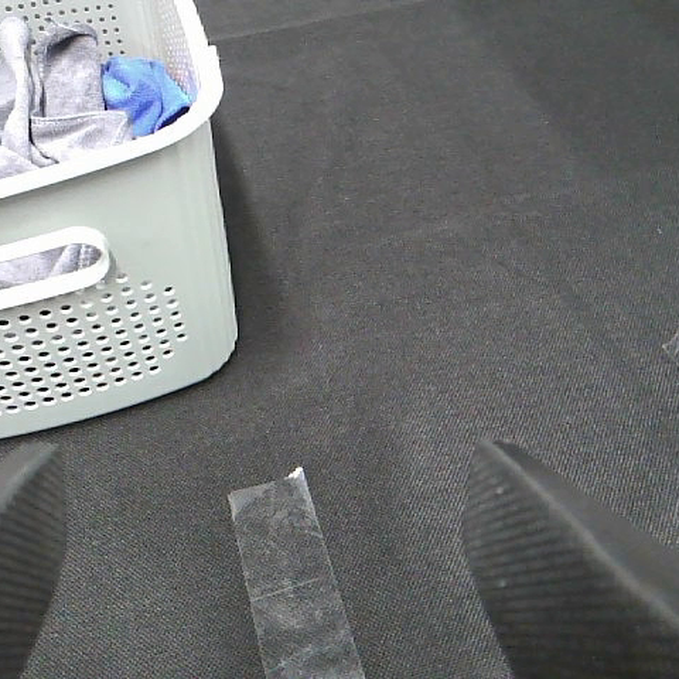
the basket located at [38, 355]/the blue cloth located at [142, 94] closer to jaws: basket
